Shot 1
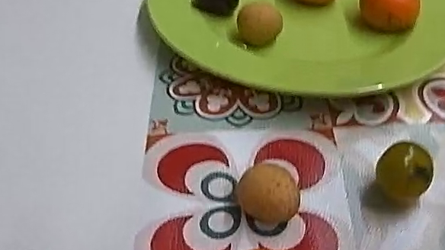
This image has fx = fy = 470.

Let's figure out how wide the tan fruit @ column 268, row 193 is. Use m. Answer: It's about 0.028 metres across.
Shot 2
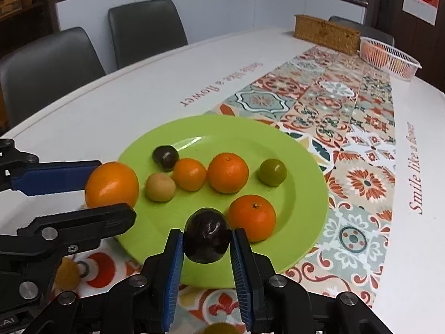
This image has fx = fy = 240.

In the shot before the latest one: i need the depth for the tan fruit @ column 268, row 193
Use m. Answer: Looks like 0.195 metres.
